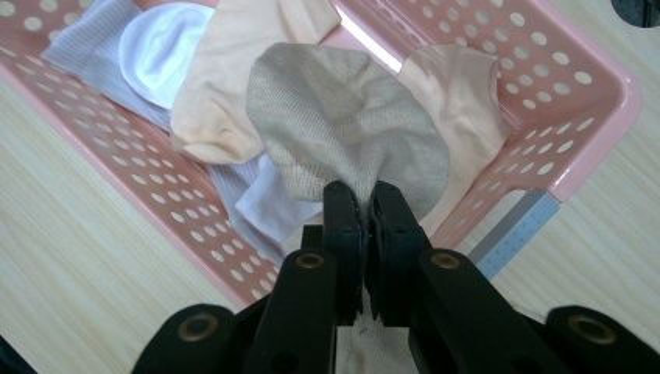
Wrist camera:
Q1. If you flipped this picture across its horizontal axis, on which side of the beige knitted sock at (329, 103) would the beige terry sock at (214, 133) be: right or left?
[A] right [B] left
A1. B

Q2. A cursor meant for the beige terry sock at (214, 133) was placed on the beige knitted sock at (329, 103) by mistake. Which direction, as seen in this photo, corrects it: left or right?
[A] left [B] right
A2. A

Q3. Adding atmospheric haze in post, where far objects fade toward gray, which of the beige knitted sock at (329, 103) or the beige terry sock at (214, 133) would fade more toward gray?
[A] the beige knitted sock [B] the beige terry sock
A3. B

